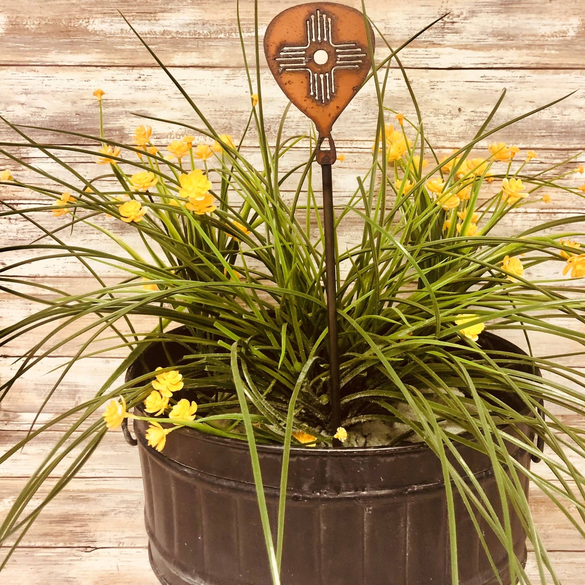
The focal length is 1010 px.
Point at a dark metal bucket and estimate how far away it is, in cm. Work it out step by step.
Pixel: (325, 531)
Edges: (146, 503), (521, 563)
Size in the image = √((521 - 146)² + (563 - 503)²) = 380 px
Real size ≈ 28.6 cm
Depth = focal length · real size / size in the image = 1010 · 28.6 / 380 = 76.0 cm
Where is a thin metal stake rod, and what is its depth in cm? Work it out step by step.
Pixel: (331, 292)
Edges: (326, 163), (334, 433)
Size in the image = √((334 - 326)² + (433 - 163)²) = 270 px
Real size ≈ 19.1 cm
Depth = focal length · real size / size in the image = 1010 · 19.1 / 270 = 71.4 cm
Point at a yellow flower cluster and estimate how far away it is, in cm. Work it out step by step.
Pixel: (161, 404)
Edges: (160, 451), (172, 370)
Size in the image = √((172 - 160)² + (451 - 370)²) = 82 px
Real size ≈ 5.8 cm
Depth = focal length · real size / size in the image = 1010 · 5.8 / 82 = 71.4 cm
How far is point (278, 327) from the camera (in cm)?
83.1
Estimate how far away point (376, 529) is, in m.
0.750
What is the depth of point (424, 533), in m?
0.758
